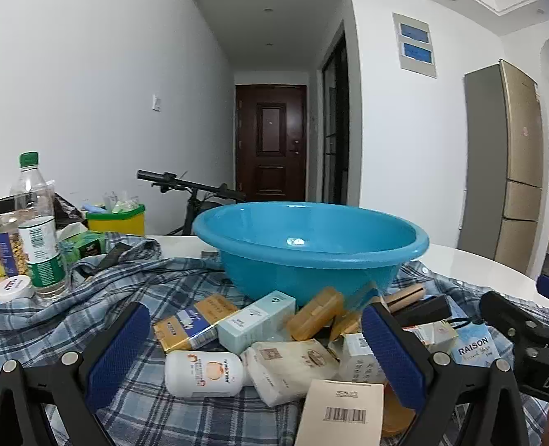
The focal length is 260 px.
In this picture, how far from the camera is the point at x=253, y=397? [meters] 0.178 m.
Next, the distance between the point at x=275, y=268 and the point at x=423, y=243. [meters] 0.188 m.
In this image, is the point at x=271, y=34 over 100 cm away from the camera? Yes.
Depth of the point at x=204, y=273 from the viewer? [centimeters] 37.6 cm.
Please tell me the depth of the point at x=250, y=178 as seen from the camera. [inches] 171.1 in.
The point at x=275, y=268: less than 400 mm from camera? Yes.
